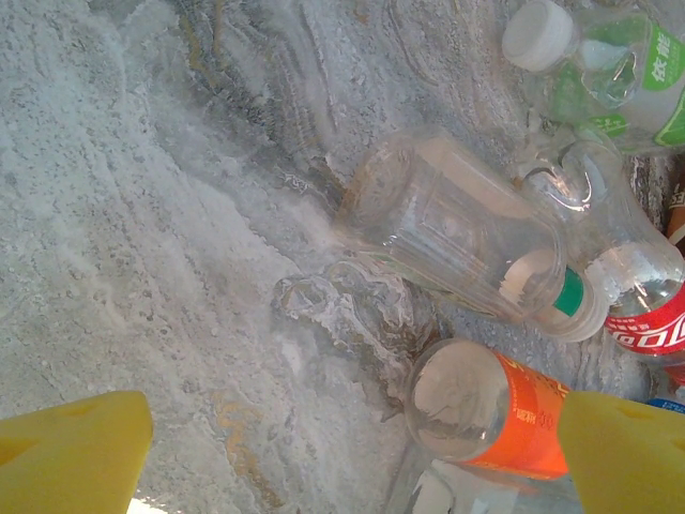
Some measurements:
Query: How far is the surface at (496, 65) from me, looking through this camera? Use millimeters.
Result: 251 millimeters
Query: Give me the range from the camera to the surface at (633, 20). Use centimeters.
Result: 23.1 centimeters
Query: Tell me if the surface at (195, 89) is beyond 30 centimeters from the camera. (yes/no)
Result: no
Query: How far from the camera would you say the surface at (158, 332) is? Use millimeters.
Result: 177 millimeters
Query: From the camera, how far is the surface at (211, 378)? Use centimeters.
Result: 18.8 centimeters
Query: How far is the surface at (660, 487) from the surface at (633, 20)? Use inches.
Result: 10.2 inches
